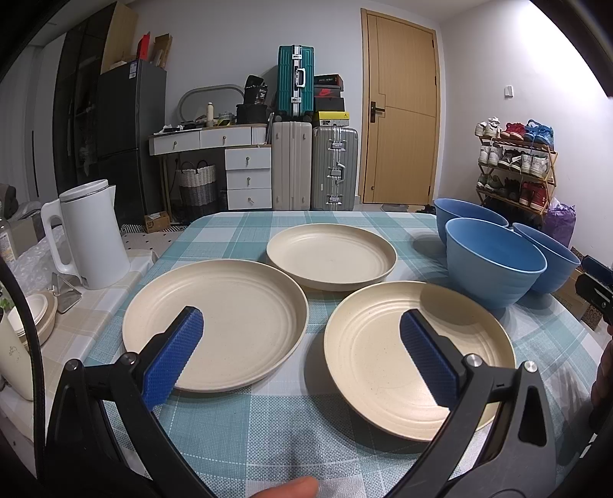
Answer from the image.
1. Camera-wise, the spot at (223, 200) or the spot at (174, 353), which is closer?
spot at (174, 353)
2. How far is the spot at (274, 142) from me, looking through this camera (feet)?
6.2
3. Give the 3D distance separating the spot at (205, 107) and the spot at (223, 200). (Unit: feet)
3.5
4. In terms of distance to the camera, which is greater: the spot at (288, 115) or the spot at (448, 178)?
spot at (448, 178)
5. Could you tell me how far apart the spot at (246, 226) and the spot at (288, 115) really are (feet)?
5.6
